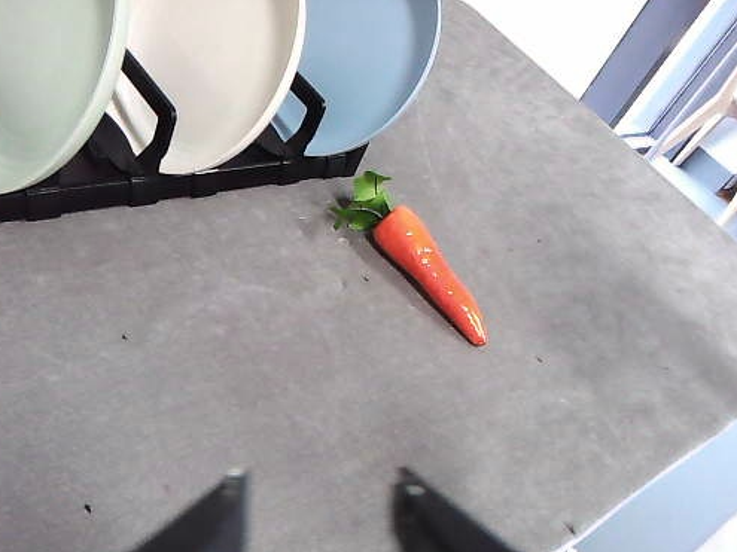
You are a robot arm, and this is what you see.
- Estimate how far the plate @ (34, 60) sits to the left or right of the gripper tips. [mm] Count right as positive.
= -187
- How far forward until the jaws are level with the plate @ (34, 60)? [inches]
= 14.5
